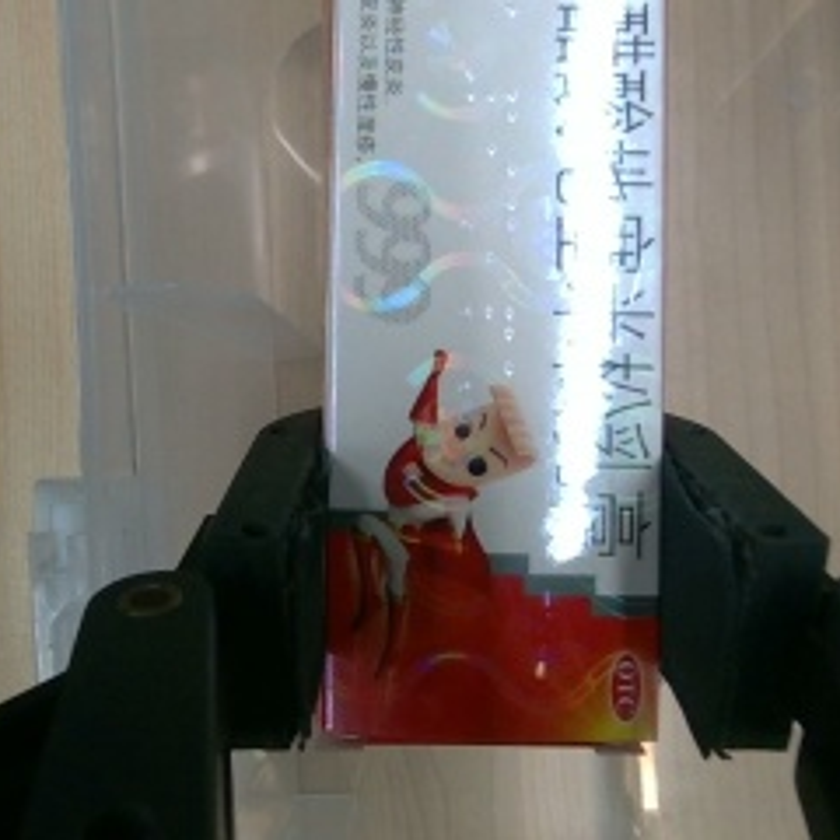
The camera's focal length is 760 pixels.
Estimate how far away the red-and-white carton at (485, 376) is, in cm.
9.2
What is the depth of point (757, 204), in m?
0.206
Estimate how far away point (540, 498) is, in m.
0.089
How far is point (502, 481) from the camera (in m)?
0.090
